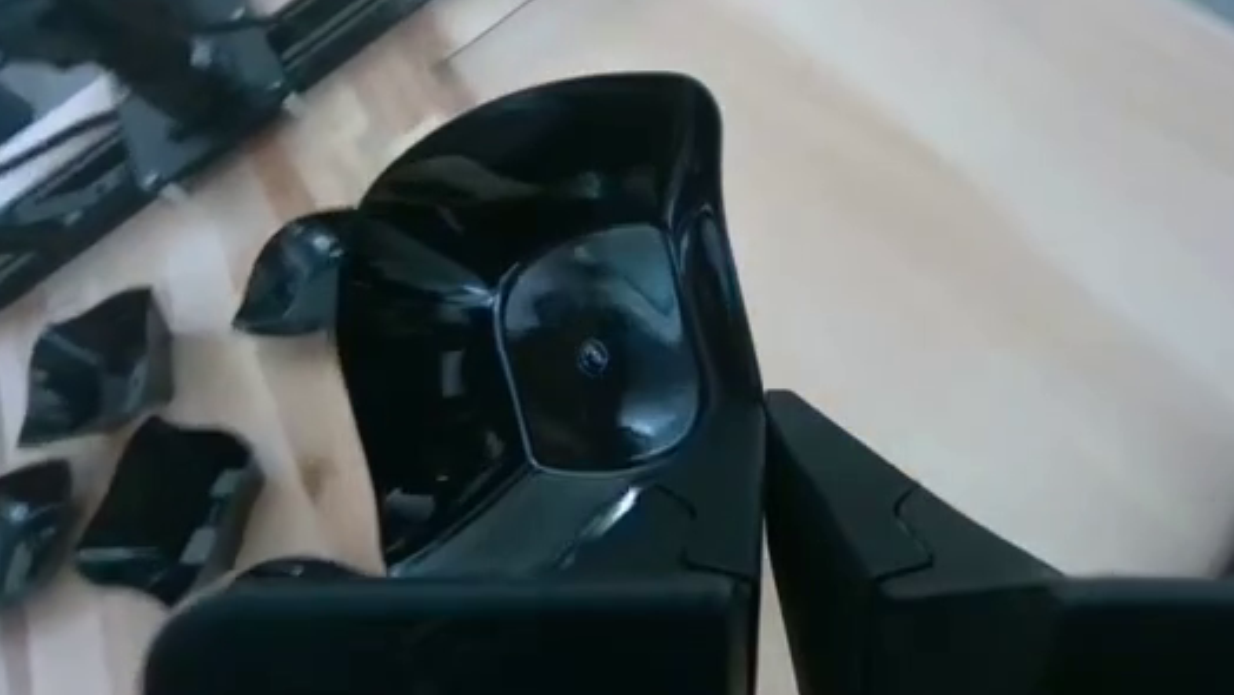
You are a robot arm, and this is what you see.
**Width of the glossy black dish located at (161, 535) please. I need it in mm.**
78 millimeters

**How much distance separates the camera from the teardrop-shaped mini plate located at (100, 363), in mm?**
462 millimeters

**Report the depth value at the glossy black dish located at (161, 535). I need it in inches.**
16 inches

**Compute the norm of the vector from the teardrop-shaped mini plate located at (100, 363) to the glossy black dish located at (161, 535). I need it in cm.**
14 centimeters

